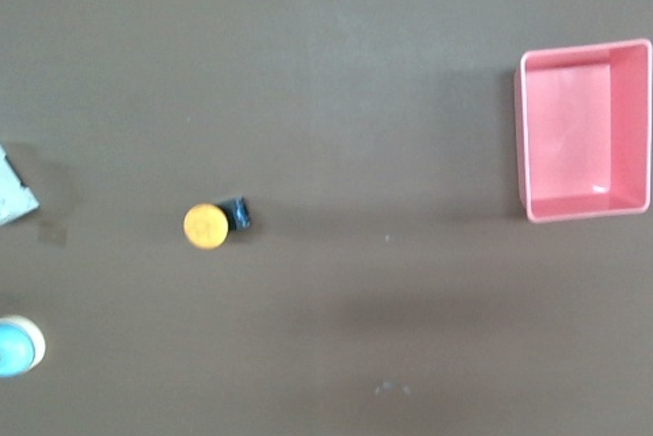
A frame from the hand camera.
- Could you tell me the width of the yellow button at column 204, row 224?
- around 3.8 cm
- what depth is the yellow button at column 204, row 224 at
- around 46.7 cm
